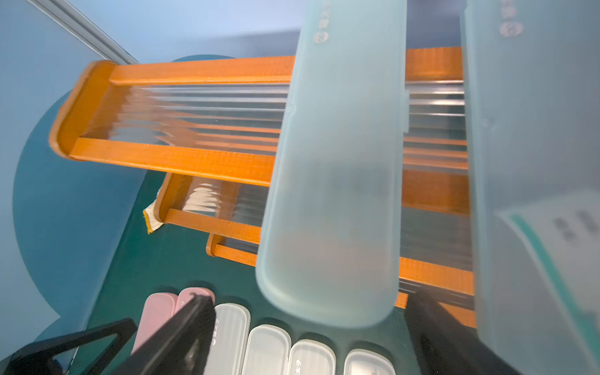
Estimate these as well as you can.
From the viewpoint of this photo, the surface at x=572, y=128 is 101 millimetres away.
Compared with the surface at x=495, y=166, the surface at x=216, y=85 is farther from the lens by 103 millimetres.
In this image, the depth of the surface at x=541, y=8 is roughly 122 millimetres.
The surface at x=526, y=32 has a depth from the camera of 121 millimetres.
